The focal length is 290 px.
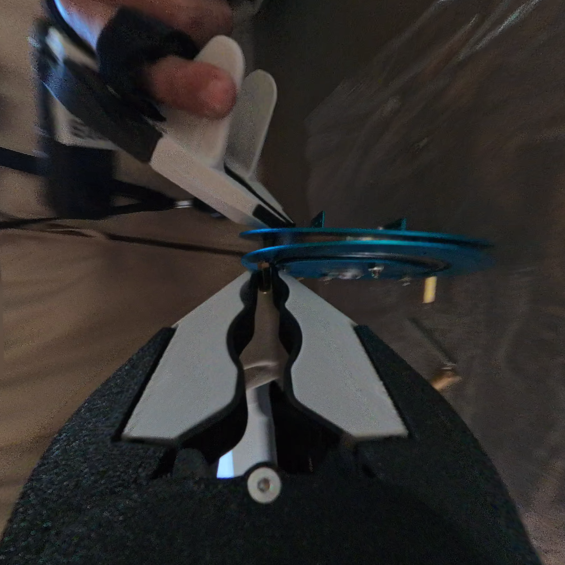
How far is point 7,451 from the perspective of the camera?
0.791ft

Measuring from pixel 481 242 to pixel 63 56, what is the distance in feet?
0.652

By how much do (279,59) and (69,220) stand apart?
0.260 meters

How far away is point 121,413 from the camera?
0.064 metres

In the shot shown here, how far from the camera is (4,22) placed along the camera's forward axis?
0.245 meters

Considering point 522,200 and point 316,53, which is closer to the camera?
point 522,200

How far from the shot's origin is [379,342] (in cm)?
8.9

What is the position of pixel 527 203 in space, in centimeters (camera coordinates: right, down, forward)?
(11.6, -3.6, 14.7)

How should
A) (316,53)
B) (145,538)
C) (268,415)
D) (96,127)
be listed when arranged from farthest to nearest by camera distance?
(268,415), (316,53), (96,127), (145,538)

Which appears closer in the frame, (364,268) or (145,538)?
(145,538)

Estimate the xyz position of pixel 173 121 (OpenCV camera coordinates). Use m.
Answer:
(-0.050, -0.073, 0.135)

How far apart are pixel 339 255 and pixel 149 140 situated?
0.314 feet

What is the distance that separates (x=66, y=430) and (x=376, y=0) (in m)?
0.285

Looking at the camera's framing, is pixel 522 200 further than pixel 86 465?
Yes

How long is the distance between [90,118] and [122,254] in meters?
0.201

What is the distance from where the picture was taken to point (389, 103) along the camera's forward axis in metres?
0.204

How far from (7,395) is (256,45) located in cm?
43.2

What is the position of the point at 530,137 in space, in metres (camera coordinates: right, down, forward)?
(0.114, -0.066, 0.146)

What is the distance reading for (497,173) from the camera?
156 millimetres

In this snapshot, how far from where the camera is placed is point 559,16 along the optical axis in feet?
0.448

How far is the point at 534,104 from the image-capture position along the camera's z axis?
14.4cm

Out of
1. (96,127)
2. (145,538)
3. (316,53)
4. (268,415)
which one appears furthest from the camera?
(268,415)

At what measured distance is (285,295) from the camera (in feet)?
0.379
